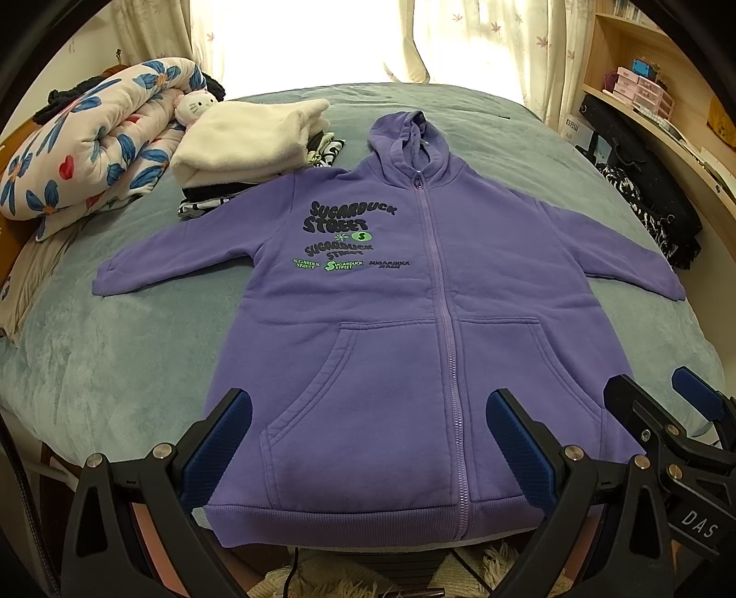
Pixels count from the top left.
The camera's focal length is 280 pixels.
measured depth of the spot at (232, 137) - 415 millimeters.
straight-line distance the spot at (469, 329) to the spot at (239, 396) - 251 millimeters.
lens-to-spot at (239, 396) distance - 101 millimeters.
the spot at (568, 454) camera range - 61 millimeters.
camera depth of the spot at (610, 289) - 340 millimeters.
